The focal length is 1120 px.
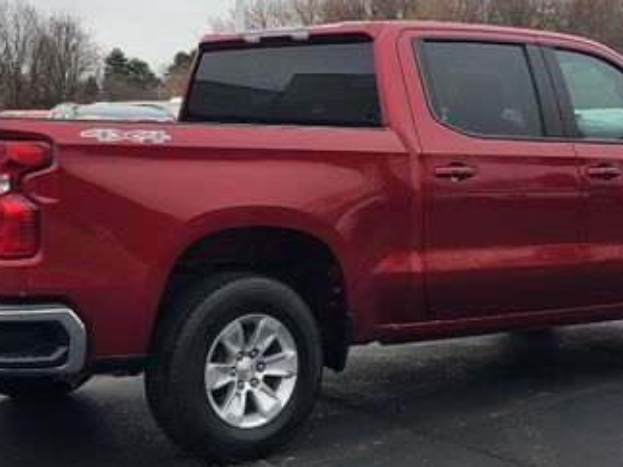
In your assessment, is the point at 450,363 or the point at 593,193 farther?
the point at 450,363

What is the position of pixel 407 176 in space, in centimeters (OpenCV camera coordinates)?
(45, -27, 527)

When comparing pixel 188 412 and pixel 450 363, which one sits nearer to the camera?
pixel 188 412

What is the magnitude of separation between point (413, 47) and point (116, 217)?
1.90 metres

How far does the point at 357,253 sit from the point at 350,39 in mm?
1167

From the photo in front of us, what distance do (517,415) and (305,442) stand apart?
117cm

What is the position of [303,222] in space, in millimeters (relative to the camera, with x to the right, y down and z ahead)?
(-33, -47, 4956)

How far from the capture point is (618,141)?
6.15 metres

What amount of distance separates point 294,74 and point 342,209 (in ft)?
3.71

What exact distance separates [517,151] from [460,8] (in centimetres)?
5366

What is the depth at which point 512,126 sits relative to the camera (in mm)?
5783

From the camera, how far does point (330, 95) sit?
5.70 meters

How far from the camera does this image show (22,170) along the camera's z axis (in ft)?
14.1

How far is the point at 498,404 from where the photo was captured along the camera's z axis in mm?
5979

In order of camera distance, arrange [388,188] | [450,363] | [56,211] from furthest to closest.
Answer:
[450,363] > [388,188] > [56,211]

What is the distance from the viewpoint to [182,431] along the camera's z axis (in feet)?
15.6

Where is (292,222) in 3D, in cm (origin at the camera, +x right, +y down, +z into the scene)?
(-8, -5, 492)

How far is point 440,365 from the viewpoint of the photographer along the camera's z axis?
23.1ft

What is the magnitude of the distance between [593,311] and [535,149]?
1.01m

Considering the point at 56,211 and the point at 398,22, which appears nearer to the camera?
the point at 56,211

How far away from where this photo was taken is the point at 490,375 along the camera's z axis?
673cm

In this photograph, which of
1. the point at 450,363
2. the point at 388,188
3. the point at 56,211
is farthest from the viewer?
the point at 450,363

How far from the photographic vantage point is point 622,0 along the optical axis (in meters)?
58.0
